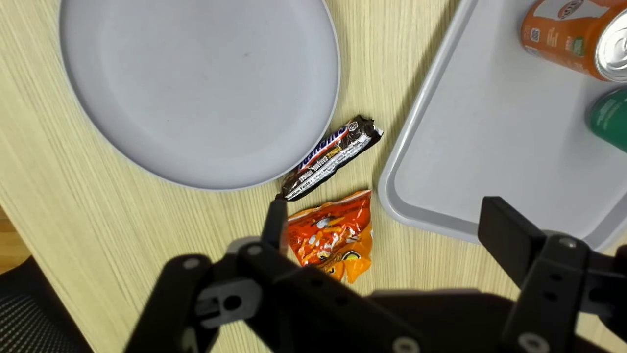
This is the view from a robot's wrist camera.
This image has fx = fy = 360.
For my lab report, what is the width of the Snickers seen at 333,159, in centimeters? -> ~3.4 cm.
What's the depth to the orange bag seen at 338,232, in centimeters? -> ~40.2 cm.
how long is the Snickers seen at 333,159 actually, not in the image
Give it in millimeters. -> ~125 mm.
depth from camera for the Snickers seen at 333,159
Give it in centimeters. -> ~37.9 cm.
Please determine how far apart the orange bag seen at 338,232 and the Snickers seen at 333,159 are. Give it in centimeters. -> ~8.5 cm.
